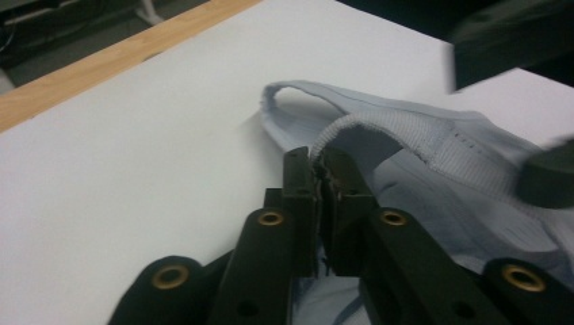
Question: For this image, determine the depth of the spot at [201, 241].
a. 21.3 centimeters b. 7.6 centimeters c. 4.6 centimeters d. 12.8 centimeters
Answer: a

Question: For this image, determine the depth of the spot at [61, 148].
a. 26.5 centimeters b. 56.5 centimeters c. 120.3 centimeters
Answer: a

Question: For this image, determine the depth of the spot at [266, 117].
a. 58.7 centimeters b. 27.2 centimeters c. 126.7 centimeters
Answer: b

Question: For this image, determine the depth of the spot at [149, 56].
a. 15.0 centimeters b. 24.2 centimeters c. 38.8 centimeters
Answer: c

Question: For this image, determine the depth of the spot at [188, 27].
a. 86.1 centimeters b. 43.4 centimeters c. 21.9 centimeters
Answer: b

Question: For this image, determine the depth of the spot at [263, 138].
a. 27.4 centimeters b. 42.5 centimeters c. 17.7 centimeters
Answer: a

